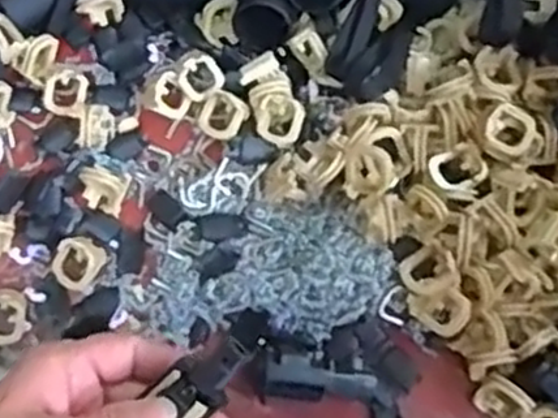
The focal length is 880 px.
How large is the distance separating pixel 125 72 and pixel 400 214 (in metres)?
0.159

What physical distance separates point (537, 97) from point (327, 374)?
0.560 feet

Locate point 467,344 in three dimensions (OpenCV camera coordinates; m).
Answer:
(0.087, 0.063, 0.454)

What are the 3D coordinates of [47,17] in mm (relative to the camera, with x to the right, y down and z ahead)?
(-121, -100, 439)

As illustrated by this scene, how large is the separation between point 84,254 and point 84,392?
0.083 metres

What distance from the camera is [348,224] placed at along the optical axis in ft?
1.465

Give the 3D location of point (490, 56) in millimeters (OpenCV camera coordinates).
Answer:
(104, -78, 462)

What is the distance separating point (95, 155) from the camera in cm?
44.4

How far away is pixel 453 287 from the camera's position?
1.422 ft

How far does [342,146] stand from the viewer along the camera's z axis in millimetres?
446

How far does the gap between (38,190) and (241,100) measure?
115mm

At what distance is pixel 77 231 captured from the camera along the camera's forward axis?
0.437m

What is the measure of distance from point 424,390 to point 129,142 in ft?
0.620

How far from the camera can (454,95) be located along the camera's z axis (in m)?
0.452

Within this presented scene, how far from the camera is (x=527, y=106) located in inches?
18.03

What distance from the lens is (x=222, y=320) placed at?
1.420ft

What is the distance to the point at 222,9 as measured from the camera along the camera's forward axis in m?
0.463

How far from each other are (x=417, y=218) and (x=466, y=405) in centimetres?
9.2
